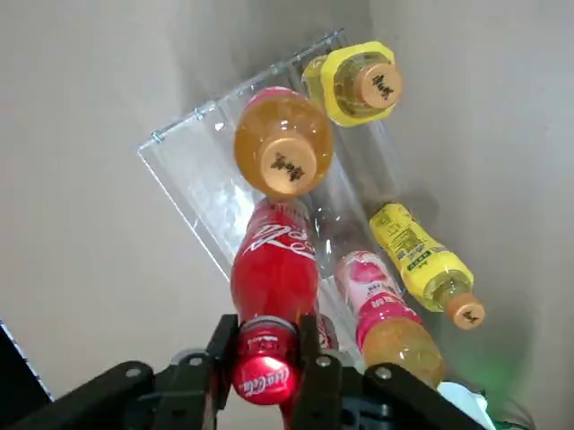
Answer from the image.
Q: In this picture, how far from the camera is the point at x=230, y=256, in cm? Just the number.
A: 33.8
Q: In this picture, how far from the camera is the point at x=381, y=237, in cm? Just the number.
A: 45.9
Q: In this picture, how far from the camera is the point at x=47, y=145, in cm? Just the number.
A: 44.7
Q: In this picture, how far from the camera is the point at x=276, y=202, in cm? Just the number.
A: 26.9
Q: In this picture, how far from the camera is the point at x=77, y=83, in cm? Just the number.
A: 42.2
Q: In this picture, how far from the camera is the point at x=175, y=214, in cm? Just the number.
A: 49.5
